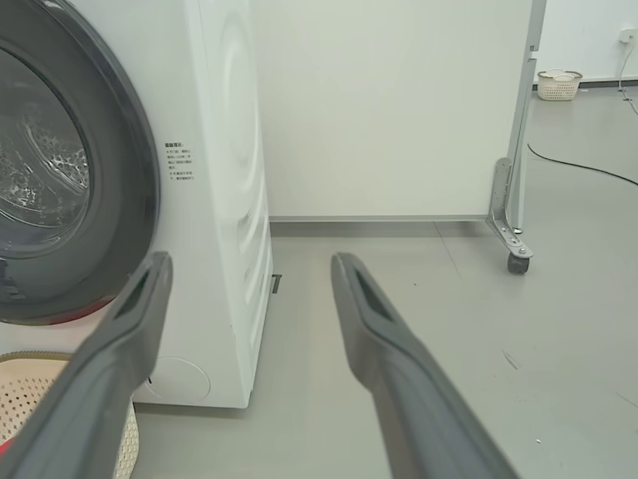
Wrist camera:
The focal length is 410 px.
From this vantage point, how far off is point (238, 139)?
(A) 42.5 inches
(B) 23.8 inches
(B) 23.8 inches

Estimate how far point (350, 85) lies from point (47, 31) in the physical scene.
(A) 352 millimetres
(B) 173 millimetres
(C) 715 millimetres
(C) 715 millimetres

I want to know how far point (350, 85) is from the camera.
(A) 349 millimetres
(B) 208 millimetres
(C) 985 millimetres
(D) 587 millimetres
(C) 985 millimetres

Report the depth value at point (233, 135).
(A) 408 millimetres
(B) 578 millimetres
(B) 578 millimetres

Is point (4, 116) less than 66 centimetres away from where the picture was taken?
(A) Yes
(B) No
(A) Yes

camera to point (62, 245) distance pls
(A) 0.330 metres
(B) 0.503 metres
(B) 0.503 metres

